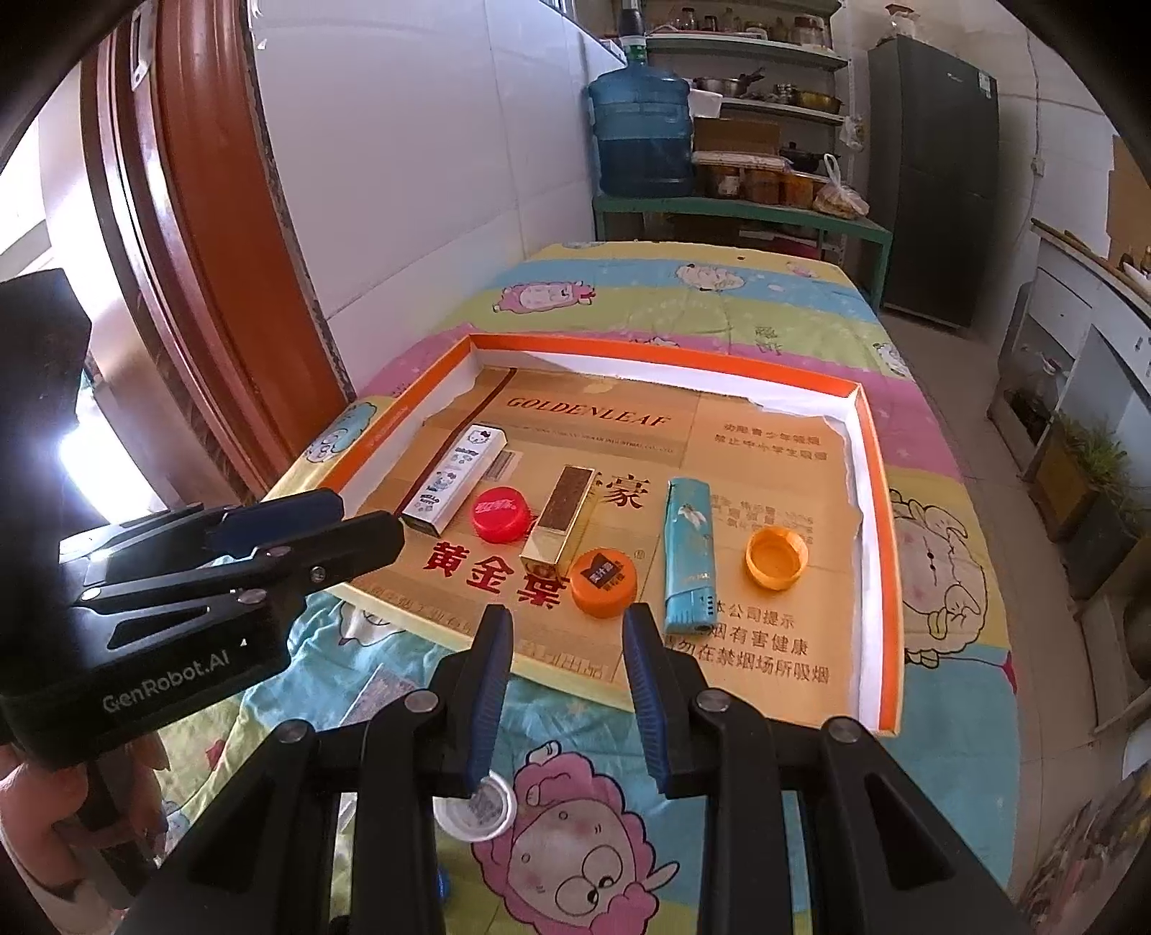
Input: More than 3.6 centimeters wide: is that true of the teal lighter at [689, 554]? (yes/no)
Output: no
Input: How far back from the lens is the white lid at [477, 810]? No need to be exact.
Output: 14 centimeters
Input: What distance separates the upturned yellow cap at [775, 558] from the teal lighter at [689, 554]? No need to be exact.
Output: 4 centimeters
